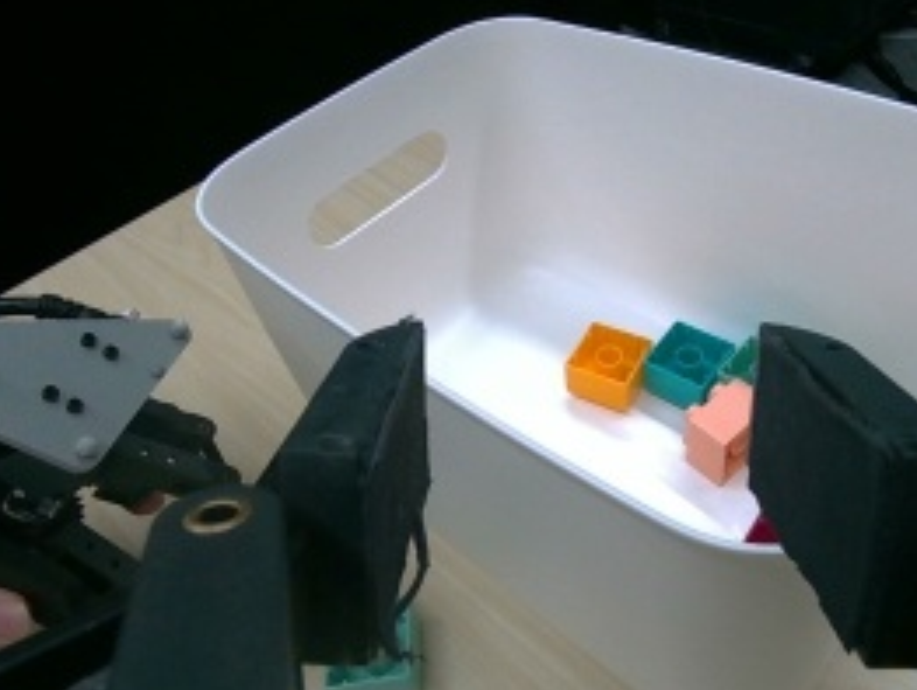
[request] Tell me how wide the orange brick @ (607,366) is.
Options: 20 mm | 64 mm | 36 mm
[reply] 36 mm
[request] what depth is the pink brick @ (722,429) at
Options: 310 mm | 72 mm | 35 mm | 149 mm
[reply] 310 mm
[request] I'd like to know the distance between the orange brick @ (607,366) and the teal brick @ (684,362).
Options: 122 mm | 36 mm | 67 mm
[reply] 36 mm
